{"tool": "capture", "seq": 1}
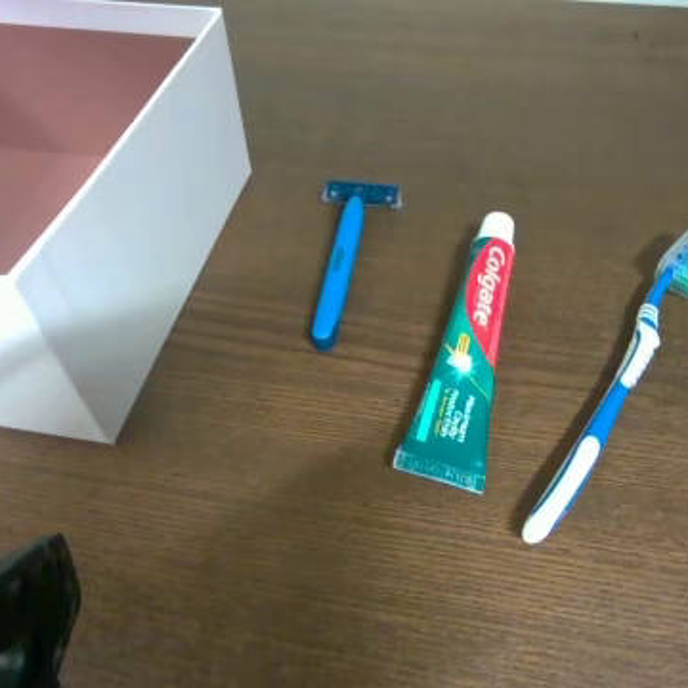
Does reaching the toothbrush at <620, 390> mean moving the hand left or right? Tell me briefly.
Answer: That's right.
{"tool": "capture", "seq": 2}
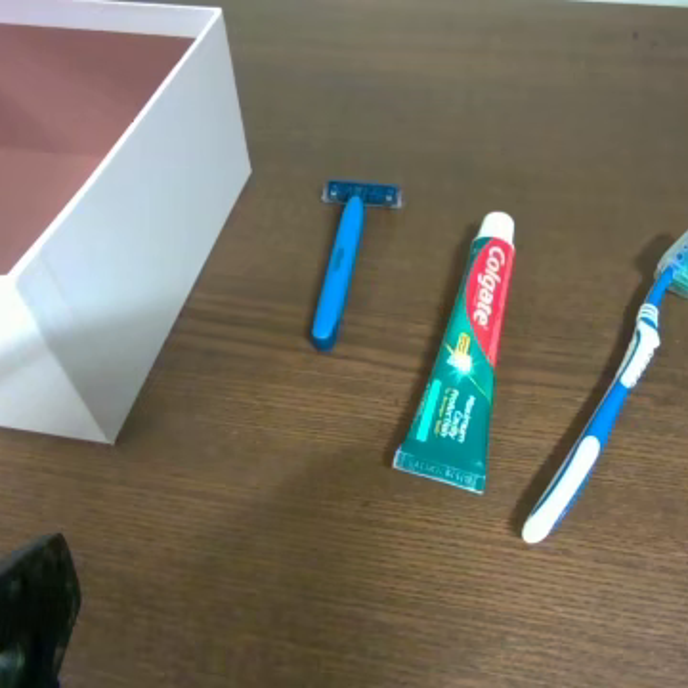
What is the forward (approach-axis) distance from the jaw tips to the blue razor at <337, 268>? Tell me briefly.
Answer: 8.2 inches ahead.
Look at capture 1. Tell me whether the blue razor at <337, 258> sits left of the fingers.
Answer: Yep
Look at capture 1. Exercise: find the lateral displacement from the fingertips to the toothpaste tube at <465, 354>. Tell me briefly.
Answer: Just about 1.4 inches to the right.
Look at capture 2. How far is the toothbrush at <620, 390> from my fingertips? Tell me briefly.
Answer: Approximately 7.3 inches.
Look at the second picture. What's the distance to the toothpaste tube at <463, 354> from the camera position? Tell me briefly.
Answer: About 10.0 inches.
